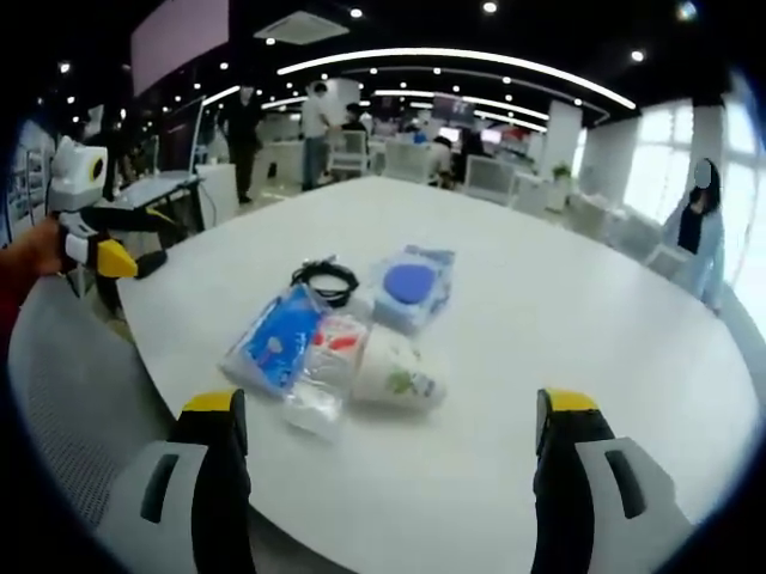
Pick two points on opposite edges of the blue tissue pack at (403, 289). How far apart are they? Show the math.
True size ≈ 11.7 cm
Endpoints: (375, 286), (448, 294)
Size in pixels = √((448 − 375)² + (294 − 286)²) = 73 px
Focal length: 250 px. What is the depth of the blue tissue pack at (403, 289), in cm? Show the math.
Distance from the camera = focal length × true size ÷ size in pixels = 250 × 11.7 ÷ 73 = 40.1 cm
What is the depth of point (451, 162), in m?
2.417
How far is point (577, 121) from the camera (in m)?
3.391
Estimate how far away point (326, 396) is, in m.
0.222
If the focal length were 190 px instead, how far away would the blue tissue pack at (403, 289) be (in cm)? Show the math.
Distance from the camera = focal length × true size ÷ size in pixels = 190 × 11.7 ÷ 73 = 30.5 cm
